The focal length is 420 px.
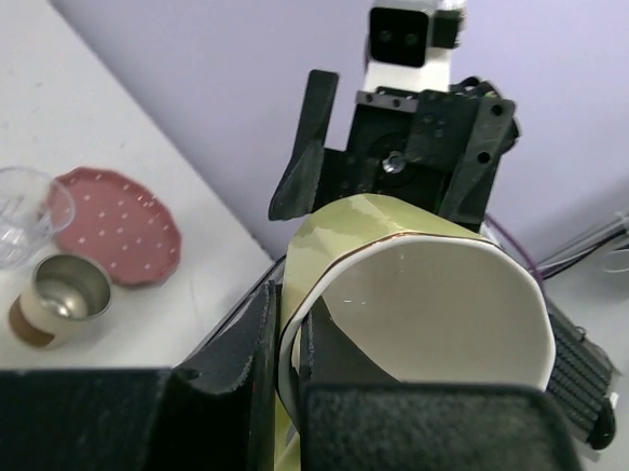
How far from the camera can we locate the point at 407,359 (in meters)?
0.180

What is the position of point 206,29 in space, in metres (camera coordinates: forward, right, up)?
(0.787, -0.201, 0.383)

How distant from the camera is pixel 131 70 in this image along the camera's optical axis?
0.853 m

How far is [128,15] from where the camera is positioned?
81.6 centimetres

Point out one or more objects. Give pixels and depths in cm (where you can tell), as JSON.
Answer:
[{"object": "mug", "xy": [421, 307], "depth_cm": 17.7}, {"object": "glass tumbler", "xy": [16, 213]}]

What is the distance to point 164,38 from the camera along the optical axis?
81.3cm

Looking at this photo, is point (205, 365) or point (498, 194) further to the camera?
point (498, 194)

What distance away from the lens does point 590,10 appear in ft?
2.153

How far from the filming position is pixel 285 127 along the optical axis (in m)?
0.812

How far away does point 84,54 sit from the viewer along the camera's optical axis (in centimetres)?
78.8

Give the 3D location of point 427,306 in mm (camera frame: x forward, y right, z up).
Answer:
(174, 47, -29)

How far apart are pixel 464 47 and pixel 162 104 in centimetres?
58.3

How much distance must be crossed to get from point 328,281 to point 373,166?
19.7cm

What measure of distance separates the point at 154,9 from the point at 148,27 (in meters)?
0.036

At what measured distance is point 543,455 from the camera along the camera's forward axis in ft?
0.098

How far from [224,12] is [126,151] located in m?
0.309

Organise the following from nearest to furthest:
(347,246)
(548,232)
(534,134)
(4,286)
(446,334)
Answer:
(347,246)
(446,334)
(4,286)
(534,134)
(548,232)

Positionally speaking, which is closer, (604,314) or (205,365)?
(205,365)
